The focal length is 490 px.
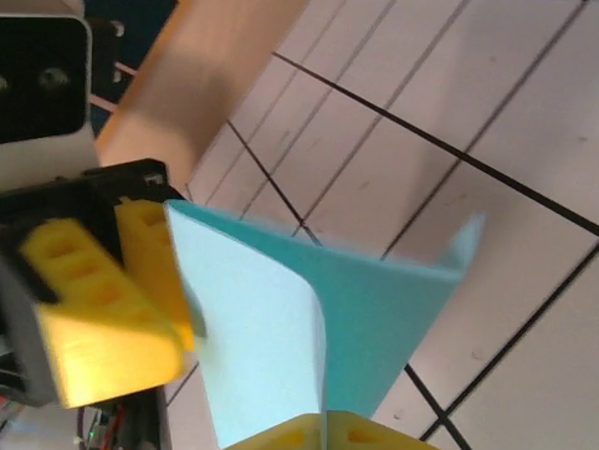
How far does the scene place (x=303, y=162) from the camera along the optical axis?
0.420 metres

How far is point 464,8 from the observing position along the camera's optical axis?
33.8cm

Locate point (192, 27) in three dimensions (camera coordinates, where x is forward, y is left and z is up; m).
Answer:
(0.652, 0.138, 0.253)

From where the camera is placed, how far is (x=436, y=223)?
0.265 meters

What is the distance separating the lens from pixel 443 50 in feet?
1.097

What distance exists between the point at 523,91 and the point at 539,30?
0.041 m

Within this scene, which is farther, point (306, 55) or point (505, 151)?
point (306, 55)

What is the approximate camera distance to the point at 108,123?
0.669 meters

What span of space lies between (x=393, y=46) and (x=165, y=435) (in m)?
0.359

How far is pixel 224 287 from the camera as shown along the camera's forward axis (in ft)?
0.424

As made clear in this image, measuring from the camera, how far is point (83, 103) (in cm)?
18.2

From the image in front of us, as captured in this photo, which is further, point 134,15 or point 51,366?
point 134,15

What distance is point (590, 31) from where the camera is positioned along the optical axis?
9.55 inches

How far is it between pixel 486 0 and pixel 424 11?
64 mm

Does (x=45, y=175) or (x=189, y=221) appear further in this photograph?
(x=45, y=175)

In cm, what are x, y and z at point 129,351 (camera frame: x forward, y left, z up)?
(13.3, 4.6, -3.4)

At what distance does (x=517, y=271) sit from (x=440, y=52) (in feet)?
0.604
